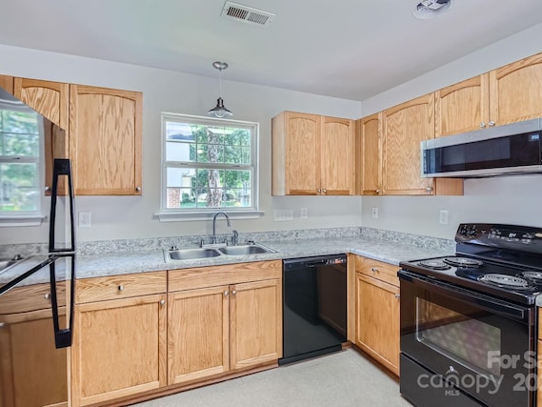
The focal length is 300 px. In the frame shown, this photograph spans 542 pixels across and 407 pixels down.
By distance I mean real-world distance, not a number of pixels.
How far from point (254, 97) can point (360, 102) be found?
4.30 feet

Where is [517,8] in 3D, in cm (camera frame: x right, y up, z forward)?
(142, 112, 169)

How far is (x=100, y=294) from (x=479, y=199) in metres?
2.72

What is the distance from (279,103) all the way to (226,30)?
115 centimetres

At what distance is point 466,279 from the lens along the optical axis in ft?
5.26

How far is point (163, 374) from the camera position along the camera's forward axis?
2077mm

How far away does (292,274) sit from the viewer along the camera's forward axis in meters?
2.40

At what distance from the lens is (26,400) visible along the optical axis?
125 cm

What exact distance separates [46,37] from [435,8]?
8.10 ft

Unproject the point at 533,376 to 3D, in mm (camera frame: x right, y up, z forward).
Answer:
(1176, -771, 1311)

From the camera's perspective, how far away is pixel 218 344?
2215 mm

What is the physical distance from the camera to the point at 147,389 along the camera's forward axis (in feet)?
6.70

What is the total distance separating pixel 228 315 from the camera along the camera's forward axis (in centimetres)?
223

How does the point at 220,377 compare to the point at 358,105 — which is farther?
the point at 358,105

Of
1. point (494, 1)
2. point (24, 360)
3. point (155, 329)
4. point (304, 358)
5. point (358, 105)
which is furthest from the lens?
point (358, 105)

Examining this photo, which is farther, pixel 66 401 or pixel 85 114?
pixel 85 114

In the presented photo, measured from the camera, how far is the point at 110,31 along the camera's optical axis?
203 cm

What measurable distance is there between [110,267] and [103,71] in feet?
5.17

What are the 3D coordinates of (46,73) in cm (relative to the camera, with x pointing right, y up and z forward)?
(-169, 97, 233)

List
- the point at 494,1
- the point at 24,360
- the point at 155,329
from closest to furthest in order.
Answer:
1. the point at 24,360
2. the point at 494,1
3. the point at 155,329

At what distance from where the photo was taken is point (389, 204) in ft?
10.1

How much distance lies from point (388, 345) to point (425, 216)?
115cm

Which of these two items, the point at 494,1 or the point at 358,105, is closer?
the point at 494,1
